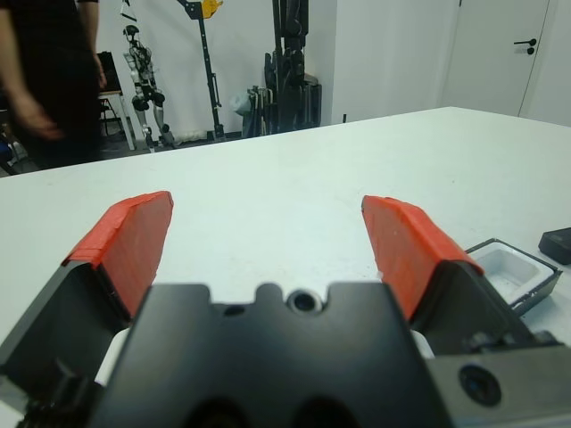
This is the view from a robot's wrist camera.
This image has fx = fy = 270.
Has point (238,202) got more than 20 cm of space between it and the camera? (yes/no)
Yes.
What's the straight distance from point (299,189) over to point (368,69)? Give it in cm. A rough figure will do.
165 cm.
Is point (559,212) more remote from the camera than point (558,328)? (yes/no)
Yes.
